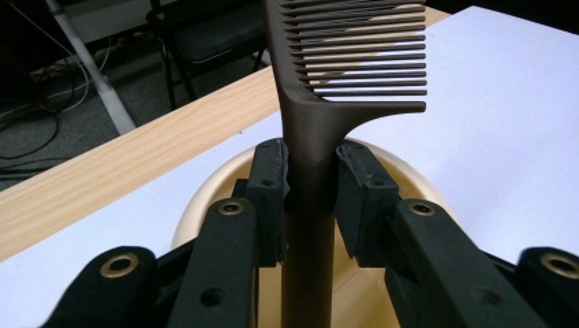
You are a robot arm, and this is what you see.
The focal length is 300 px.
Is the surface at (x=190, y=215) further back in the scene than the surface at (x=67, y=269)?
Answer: No.
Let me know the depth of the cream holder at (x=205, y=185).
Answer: It's 4.0 inches away.
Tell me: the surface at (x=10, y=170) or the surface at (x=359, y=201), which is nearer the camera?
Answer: Going with the surface at (x=359, y=201).
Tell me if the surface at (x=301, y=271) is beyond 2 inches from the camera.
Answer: Yes.
